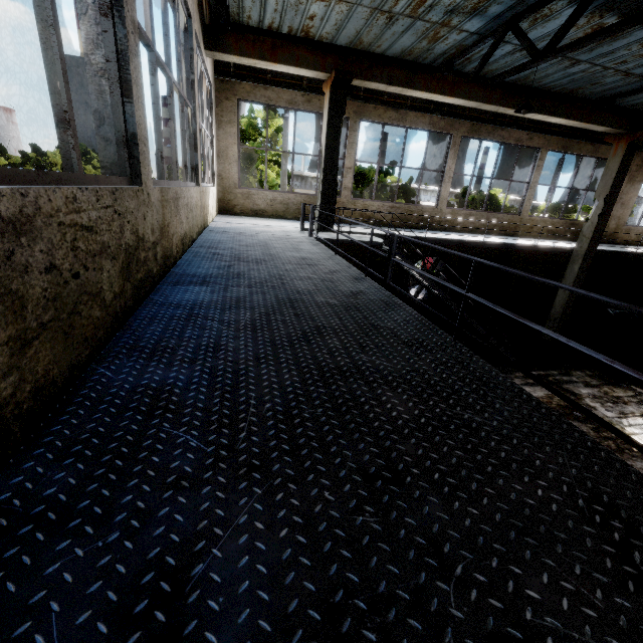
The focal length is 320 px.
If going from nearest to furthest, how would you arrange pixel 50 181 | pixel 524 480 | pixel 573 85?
pixel 524 480, pixel 50 181, pixel 573 85

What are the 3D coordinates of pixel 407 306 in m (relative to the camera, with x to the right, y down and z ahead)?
(0.89, -0.15, 3.32)

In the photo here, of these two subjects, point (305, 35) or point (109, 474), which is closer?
point (109, 474)

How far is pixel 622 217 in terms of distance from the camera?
50.0 ft

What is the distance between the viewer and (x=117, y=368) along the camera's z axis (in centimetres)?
178

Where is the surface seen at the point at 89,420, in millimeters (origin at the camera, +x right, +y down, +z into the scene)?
(-1000, 427, 1389)

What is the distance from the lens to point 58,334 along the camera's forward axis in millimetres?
1473

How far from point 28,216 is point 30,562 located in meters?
1.19

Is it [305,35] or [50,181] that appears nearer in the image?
[50,181]

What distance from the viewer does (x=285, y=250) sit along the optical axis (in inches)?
227

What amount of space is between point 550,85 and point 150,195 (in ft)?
50.3

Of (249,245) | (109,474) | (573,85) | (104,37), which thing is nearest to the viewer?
(109,474)

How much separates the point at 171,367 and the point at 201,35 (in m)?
8.04

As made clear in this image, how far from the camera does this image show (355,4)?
26.6ft

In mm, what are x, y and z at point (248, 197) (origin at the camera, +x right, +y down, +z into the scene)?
(-2563, -4366, 11312)

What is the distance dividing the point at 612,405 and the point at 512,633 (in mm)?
12152

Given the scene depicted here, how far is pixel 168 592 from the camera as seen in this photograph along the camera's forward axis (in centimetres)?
84

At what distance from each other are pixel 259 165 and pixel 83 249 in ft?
87.5

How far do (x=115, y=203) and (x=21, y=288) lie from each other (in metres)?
1.14

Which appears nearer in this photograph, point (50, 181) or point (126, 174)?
point (50, 181)

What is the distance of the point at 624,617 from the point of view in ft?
2.89

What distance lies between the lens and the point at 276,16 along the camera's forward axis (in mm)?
8953

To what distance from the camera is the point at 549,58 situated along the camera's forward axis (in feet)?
23.2
